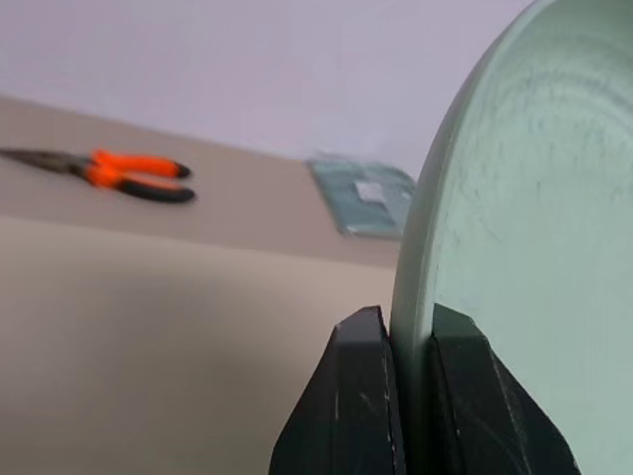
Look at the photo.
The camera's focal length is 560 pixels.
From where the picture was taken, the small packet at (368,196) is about 636 mm away.
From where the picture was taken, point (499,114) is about 132 mm away.
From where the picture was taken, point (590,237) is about 152 mm away.
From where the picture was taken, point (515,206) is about 134 mm away.
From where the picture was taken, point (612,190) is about 162 mm away.
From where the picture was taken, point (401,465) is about 60 mm away.
